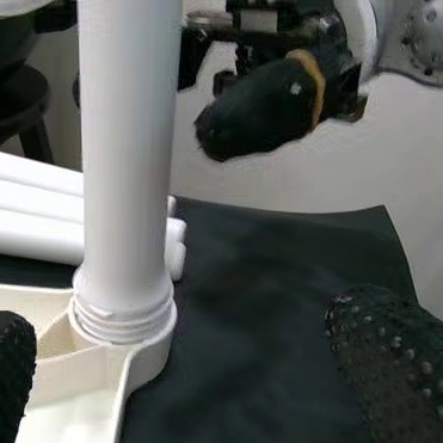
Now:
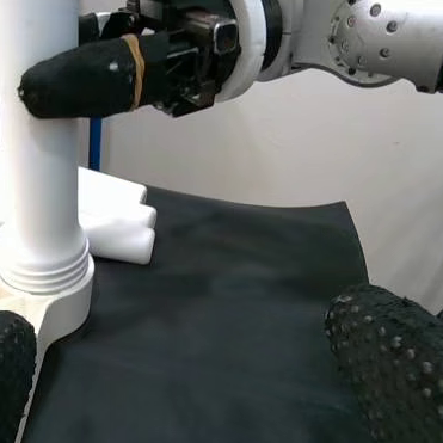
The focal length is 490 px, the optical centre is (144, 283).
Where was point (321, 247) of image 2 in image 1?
[363, 255]
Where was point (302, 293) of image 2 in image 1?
hidden
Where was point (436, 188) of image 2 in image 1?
out of view
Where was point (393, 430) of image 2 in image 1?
on the gripper
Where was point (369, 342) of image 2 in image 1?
on the gripper
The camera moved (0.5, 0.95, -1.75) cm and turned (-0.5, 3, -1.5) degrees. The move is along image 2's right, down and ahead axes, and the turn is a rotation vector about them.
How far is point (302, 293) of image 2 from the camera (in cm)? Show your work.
Same point in image 1: hidden, so can't triangulate
Depth ~ 37.6 cm
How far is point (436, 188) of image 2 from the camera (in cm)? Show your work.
Same point in image 1: out of view, so can't triangulate
Depth ~ 83.9 cm
